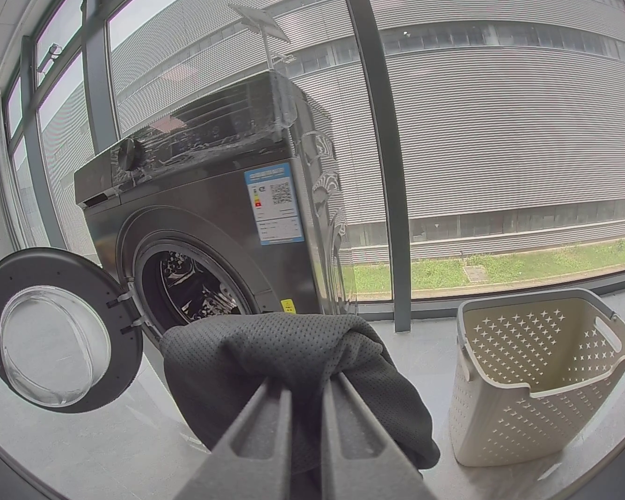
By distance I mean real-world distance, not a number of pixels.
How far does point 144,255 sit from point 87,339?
0.25 meters

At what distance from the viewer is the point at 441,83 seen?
2.210ft

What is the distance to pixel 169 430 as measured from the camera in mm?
636

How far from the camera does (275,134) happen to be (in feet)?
0.93

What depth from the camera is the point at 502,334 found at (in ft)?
1.68

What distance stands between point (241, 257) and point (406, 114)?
75.6 centimetres

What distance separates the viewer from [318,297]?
37.3cm

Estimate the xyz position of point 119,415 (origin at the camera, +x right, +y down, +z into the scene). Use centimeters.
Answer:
(-73.6, 65.9, 66.9)

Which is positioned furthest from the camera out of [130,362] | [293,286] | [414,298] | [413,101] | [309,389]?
[414,298]

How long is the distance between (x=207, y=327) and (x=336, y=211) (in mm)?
463

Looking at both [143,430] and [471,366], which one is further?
[143,430]

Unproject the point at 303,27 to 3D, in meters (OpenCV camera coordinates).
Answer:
(-0.023, -0.857, 0.720)

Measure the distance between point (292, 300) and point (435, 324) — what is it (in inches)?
33.05

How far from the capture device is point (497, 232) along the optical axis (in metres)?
0.84

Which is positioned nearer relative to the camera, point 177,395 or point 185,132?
point 177,395

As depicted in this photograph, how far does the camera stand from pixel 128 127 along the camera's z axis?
1.09m

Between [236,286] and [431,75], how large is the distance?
35.56 inches

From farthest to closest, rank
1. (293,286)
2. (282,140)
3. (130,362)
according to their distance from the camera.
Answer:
1. (130,362)
2. (293,286)
3. (282,140)

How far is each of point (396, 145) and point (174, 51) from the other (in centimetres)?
115.7

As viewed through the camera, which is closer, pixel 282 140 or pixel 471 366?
pixel 282 140

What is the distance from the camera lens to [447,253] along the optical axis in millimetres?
931

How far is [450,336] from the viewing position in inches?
34.25

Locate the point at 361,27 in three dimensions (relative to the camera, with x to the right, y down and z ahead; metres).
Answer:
(0.166, -0.701, 0.585)
